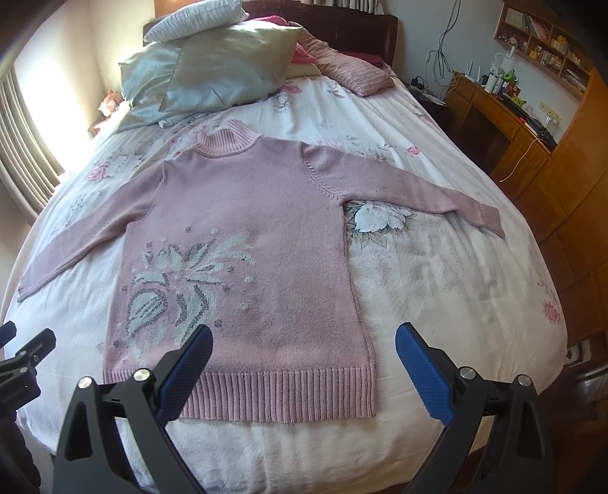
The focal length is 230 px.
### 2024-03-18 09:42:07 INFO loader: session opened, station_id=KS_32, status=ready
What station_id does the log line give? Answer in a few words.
KS_32

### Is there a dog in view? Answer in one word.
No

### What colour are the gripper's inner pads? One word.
Blue

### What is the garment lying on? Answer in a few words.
A bed with a floral sheet

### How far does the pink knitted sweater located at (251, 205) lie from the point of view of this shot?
Roughly 42 cm.

